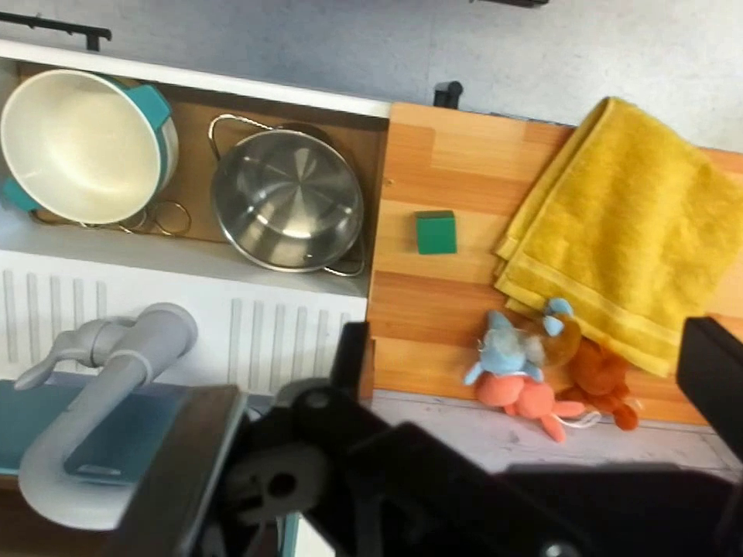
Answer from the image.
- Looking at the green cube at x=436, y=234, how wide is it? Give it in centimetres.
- 3.3cm
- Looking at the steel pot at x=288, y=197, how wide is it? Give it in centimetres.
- 12.7cm
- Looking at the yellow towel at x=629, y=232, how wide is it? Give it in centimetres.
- 17.3cm
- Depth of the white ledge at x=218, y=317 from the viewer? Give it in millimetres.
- 480mm
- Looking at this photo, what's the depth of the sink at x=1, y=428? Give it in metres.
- 0.369m
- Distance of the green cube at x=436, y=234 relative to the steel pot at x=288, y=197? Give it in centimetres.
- 15.2cm
